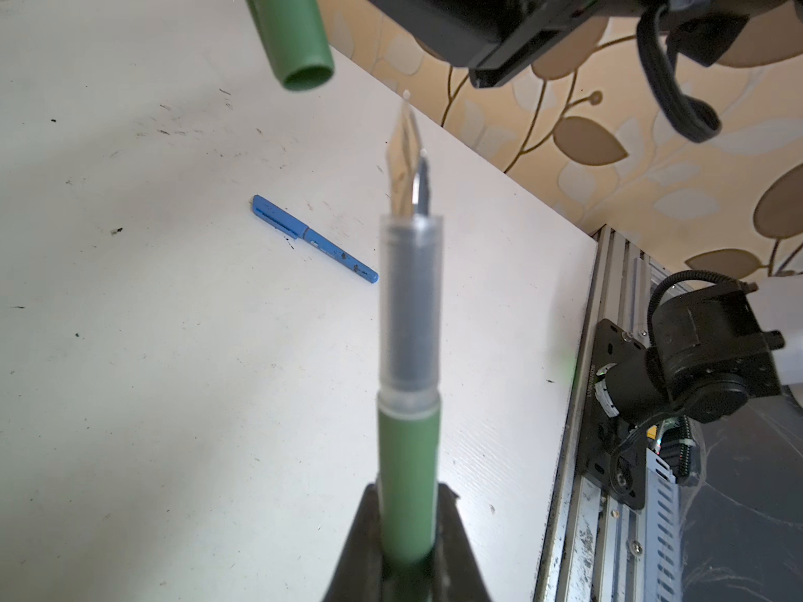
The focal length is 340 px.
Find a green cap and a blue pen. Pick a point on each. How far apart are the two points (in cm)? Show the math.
Green cap: at (297, 71), depth ≈ 7.4 cm
Blue pen: at (276, 217), depth ≈ 33.0 cm
Gap across the image ≈ 10.8 cm
Depth gap = 33.0 − 7.4 = 25.6 cm
Straight-line distance = √(gap across the image² + depth gap²) = √(10.8² + 25.6²) = 27.8 cm
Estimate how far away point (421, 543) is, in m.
0.069
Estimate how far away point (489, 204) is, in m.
0.484
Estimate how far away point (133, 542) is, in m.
0.195
